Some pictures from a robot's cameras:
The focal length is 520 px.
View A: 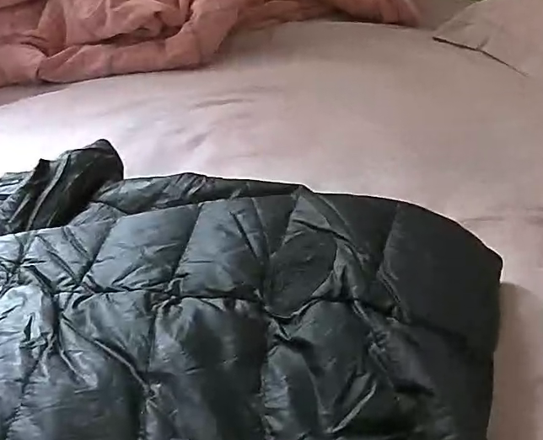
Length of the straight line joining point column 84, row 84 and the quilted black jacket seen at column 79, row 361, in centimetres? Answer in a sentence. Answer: As the crow flies, point column 84, row 84 to the quilted black jacket seen at column 79, row 361 is 49.4 centimetres.
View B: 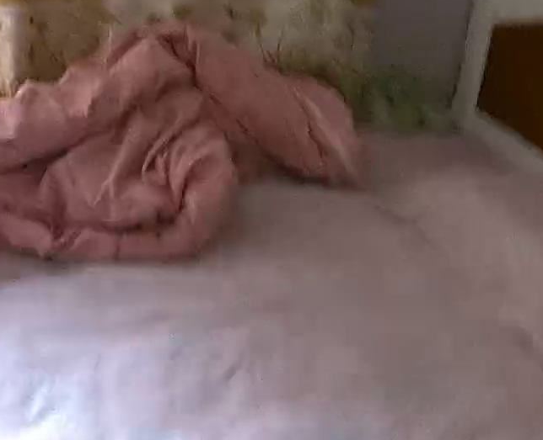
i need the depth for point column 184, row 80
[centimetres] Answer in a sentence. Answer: The camera is separated from point column 184, row 80 by 88.7 centimetres.
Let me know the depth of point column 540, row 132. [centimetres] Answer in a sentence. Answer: Seen from the camera, point column 540, row 132 lies at a depth of 109.8 centimetres.
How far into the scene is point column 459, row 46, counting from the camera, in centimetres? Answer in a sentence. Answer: Along the camera's viewing axis, point column 459, row 46 is 134.1 centimetres out.
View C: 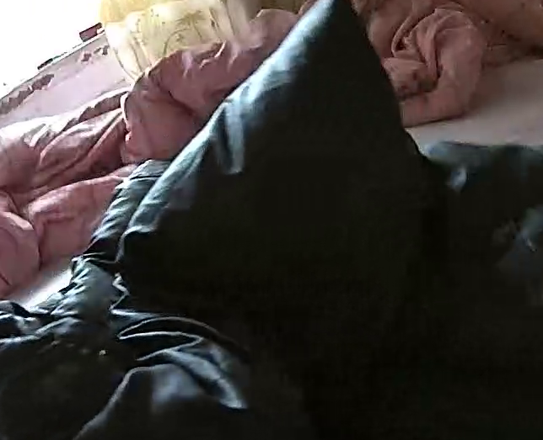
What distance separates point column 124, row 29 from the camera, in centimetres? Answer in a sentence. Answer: Point column 124, row 29 sits 121.8 centimetres from the camera.
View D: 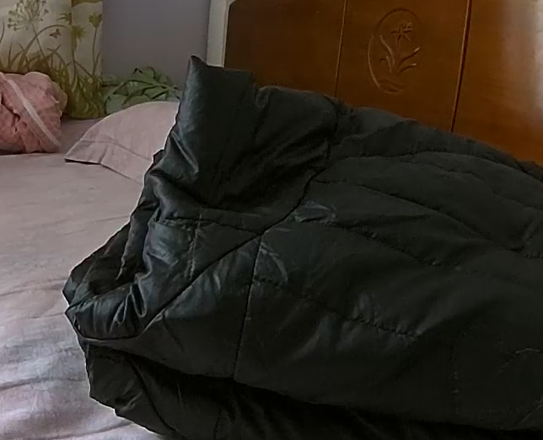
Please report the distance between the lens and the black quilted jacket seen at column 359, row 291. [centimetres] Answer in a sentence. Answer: From the viewpoint of this photo, the black quilted jacket seen at column 359, row 291 is 18.1 centimetres away.
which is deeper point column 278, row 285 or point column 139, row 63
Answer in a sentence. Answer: Comparing point column 278, row 285 with point column 139, row 63, the object at greater depth is point column 139, row 63.
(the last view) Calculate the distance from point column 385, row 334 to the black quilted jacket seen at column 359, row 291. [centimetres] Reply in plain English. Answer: Straight-line distance, point column 385, row 334 to the black quilted jacket seen at column 359, row 291: 1.8 centimetres.
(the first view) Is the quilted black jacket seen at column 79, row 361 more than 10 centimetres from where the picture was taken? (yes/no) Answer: yes
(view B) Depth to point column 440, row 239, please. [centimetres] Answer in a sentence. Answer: The photo places point column 440, row 239 at a depth of 80.6 centimetres.
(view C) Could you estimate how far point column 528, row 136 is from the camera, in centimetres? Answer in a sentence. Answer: Point column 528, row 136 has a depth from the camera of 54.1 centimetres.
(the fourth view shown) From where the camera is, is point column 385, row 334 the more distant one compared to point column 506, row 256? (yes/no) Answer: no
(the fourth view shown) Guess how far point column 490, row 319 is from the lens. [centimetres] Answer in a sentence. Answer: The distance from the camera to point column 490, row 319 is 17.2 centimetres.
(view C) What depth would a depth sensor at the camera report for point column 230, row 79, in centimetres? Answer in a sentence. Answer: The camera is separated from point column 230, row 79 by 80.0 centimetres.
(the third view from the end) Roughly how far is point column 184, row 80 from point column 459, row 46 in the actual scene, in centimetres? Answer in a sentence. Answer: The Euclidean distance from point column 184, row 80 to point column 459, row 46 measures 84.7 centimetres.
